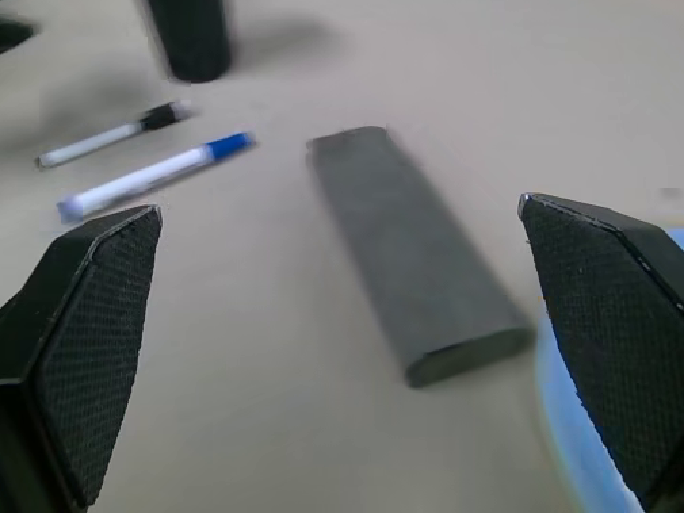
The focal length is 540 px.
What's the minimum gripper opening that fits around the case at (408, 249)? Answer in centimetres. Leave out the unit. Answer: 5.6
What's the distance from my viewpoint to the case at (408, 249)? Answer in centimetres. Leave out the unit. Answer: 26.5
